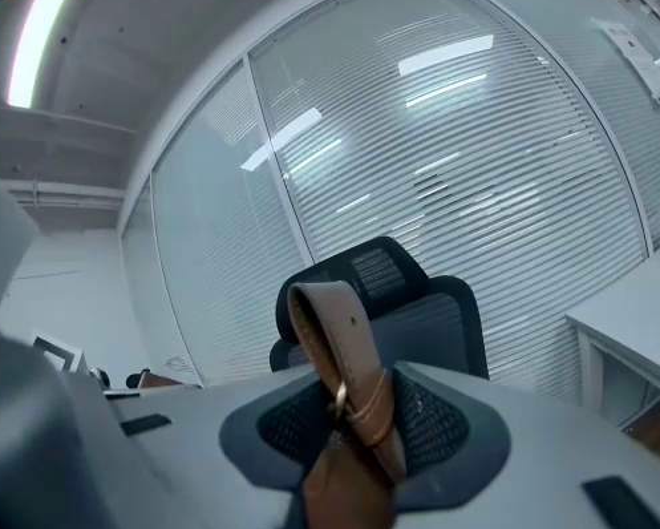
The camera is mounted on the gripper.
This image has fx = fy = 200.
What distance separates pixel (279, 342) from the camera?
Answer:
52.8 centimeters
How much distance lies between pixel (279, 342) and pixel (429, 109), point to point?
Answer:
79.6 centimeters
Which has more distance from the camera: pixel (535, 324) or pixel (219, 241)?
Answer:
pixel (219, 241)
